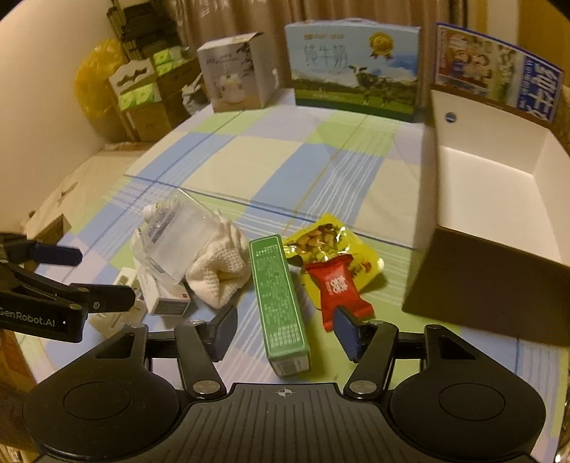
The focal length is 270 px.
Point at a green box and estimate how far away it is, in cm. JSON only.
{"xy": [288, 351], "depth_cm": 17.3}
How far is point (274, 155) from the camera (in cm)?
43.4
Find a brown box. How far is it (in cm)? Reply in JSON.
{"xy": [490, 264], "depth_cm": 14.3}
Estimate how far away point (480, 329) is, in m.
0.200
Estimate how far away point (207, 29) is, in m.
1.278
